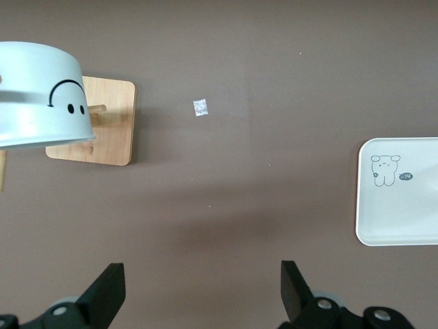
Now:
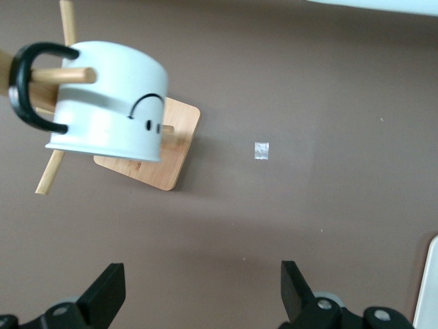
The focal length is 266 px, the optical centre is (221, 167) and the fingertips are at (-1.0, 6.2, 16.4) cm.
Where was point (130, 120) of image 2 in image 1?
[51, 108]
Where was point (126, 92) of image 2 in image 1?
[39, 84]
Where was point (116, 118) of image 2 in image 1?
[37, 109]
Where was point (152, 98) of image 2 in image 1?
[67, 84]
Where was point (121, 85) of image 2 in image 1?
[31, 79]
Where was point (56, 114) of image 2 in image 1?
out of view
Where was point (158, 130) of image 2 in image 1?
[83, 111]
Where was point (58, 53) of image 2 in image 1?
out of view
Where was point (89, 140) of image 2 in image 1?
[19, 134]
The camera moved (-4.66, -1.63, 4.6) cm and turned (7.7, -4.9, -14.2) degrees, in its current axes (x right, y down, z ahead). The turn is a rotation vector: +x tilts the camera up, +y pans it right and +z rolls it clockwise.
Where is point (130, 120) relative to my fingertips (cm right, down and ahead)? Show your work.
Match in image 1: (51, 108)
Lens distortion: small
Corrected for the turn = (51, 108) rotated by (-7.7, 4.9, 14.2) degrees = (99, 112)
Shift in x = 99 - 130 = -31 px
Pixels from centre = 99 - 221 = -122 px
Depth = (focal length * move right - pixels from centre * move ahead) / shift = (266 * (-4.66) - (-122) * 4.6) / (-31) = (-1239.56 - (-561.2)) / (-31) = -678.36 / (-31) = 21.9 cm
Right of the camera = (x - centre x) * depth / focal length = (130 - 221) * 21.9 / 266 = -7.5 cm
Down from the camera = (y - centre y) * depth / focal length = (120 - 167) * 21.9 / 266 = -3.9 cm
From the fingertips = (right, down, depth) - fingertips = (-7.5, -3.9, 21.9) - (-1.0, 6.2, 16.4) = (-6.5, -10.1, 5.5) cm
Would closing now pinch that exact spot? no
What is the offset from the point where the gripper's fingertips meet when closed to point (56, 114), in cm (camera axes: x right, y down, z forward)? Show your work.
Match in image 1: out of view, so can't triangulate
Estimated depth: about 20.4 cm
Right of the camera: about -12.8 cm
Down from the camera: about -4.1 cm
From the fingertips = (right, down, depth) - fingertips = (-12.8, -4.1, 20.4) - (-1.0, 6.2, 16.4) = (-11.8, -10.3, 4.0) cm
Would closing now pinch that exact spot? no
